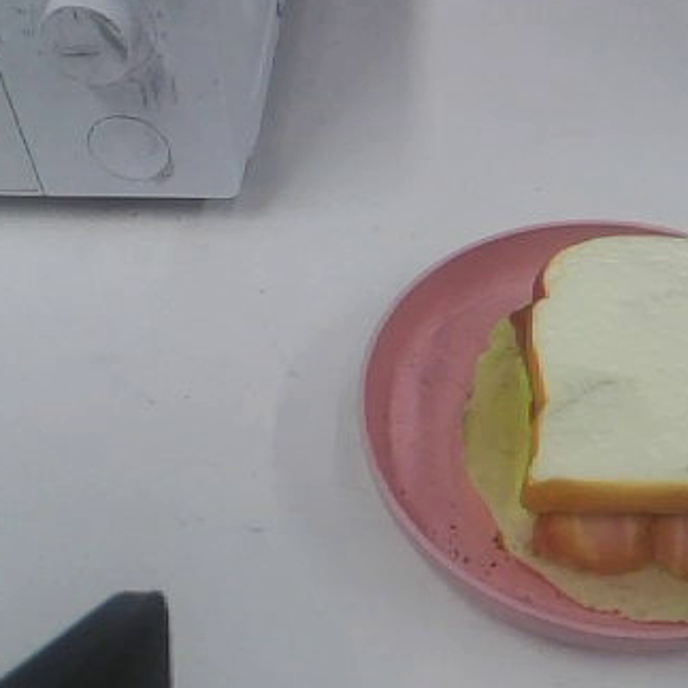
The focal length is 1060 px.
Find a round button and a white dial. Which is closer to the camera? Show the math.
Round button: pixel (128, 145), depth: about 48.8 cm
White dial: pixel (94, 37), depth: about 42.6 cm
Comparison: 42.6 < 48.8
Closer to the camera: white dial
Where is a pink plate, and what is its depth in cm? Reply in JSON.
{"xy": [431, 337], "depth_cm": 46.7}
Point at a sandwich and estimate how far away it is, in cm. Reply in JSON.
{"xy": [648, 463], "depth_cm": 37.6}
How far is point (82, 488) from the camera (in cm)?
42.5
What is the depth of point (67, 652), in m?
0.099
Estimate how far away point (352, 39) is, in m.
0.633
